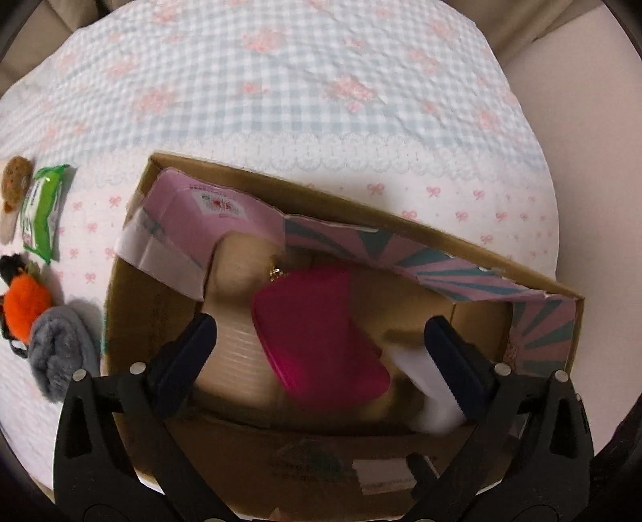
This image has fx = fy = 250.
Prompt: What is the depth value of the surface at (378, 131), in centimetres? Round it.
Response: 21 cm.

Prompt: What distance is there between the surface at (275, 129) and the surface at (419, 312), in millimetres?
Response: Looks like 194 mm.

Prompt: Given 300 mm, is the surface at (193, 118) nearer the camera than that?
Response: yep

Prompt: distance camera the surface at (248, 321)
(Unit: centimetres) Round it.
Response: 17 cm, roughly.

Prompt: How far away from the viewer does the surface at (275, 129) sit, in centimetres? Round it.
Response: 19 cm or so.

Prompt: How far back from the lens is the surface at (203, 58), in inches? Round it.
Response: Its depth is about 7 in.

